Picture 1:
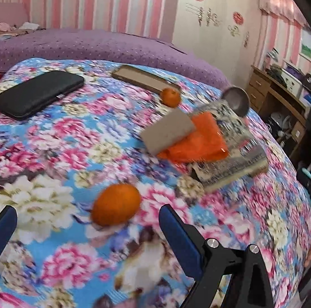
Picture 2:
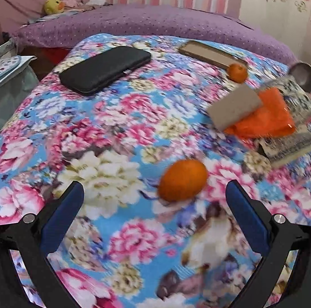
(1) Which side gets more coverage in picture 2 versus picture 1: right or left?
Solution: left
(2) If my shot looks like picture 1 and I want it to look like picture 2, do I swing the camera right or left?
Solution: left
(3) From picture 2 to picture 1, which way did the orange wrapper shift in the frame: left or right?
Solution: left
